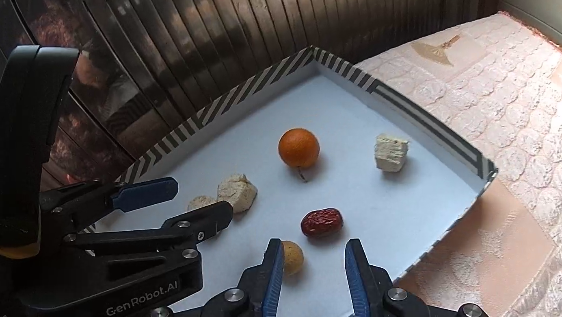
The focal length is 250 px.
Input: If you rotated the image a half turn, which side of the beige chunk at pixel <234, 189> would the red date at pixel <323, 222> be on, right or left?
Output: Left
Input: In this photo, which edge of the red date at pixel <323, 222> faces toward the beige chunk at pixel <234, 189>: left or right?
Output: Left
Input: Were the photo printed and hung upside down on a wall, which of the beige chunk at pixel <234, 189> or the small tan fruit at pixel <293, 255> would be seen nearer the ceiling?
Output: The small tan fruit
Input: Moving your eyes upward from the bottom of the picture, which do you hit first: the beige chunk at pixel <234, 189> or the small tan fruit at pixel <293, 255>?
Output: The small tan fruit
